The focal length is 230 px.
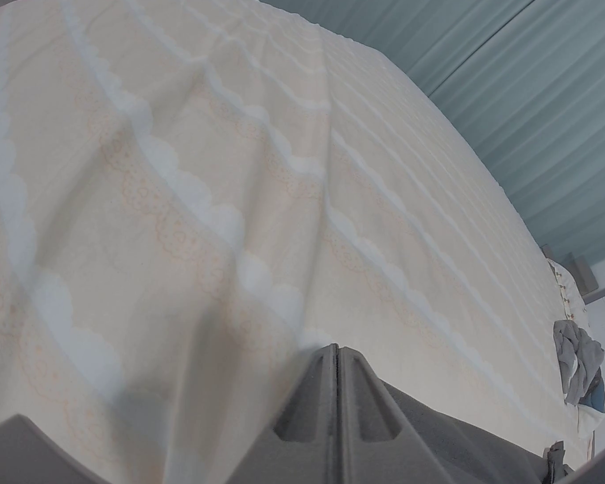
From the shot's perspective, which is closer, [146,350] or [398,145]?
[146,350]

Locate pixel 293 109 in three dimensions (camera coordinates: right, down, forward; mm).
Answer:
(-11, -121, 193)

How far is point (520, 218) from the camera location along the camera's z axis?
2.484ft

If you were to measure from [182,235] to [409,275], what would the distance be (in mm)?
154

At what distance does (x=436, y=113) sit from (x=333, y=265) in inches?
34.44

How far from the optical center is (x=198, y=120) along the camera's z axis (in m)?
0.133

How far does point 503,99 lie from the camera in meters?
0.788

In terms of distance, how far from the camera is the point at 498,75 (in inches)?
29.00

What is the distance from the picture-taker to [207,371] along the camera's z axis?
0.081 m

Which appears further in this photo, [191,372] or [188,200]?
[188,200]

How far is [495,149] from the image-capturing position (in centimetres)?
96.7

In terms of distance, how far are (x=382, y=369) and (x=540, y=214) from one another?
67.07 inches

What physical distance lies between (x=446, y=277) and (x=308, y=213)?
0.502 ft

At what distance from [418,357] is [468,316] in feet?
0.321

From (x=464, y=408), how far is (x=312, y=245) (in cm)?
17.6

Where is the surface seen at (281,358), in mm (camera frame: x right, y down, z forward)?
(-11, 51, 96)

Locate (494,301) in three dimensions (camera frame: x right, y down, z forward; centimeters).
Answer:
(24.1, 7.9, 22.6)

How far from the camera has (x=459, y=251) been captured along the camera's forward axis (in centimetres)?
23.0

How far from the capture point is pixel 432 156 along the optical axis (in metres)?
0.344

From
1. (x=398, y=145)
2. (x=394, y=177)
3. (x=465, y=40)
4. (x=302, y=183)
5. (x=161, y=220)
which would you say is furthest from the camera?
(x=465, y=40)

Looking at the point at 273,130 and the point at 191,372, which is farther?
the point at 273,130

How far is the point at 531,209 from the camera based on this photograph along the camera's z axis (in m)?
1.002

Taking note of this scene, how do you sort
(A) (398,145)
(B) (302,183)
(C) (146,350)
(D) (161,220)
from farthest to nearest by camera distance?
1. (A) (398,145)
2. (B) (302,183)
3. (D) (161,220)
4. (C) (146,350)
